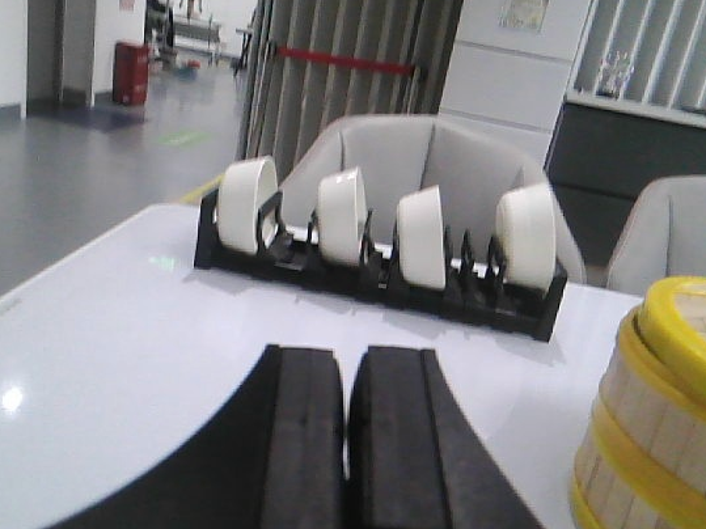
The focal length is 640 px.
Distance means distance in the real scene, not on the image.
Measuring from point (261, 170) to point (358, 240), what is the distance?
137mm

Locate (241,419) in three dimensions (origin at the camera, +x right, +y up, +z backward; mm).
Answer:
(-16, -22, -90)

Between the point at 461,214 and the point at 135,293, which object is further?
the point at 461,214

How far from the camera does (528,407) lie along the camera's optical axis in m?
0.57

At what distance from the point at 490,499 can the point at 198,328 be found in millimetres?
538

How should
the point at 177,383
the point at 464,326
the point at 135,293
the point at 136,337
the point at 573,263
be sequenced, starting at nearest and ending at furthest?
the point at 177,383
the point at 136,337
the point at 135,293
the point at 464,326
the point at 573,263

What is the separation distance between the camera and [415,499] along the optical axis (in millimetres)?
77

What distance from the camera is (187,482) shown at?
7.6 cm

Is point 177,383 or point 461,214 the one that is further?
point 461,214

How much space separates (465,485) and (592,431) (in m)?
0.39

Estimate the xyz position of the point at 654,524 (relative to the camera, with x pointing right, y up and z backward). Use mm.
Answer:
(169, -146, -369)

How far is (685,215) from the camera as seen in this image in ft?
3.49

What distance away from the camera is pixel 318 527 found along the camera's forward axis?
0.241ft

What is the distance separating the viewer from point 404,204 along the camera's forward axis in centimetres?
71.2

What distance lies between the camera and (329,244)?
0.72 m

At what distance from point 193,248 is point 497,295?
36.5cm

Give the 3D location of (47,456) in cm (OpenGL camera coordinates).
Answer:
(-18.8, -11.8, -40.1)

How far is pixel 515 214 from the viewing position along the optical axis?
0.70m

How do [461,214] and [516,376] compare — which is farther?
[461,214]

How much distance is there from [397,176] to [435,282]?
405 mm

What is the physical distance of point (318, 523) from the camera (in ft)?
0.24

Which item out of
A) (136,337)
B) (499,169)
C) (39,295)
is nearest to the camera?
(136,337)

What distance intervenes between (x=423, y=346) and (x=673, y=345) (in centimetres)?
29.9
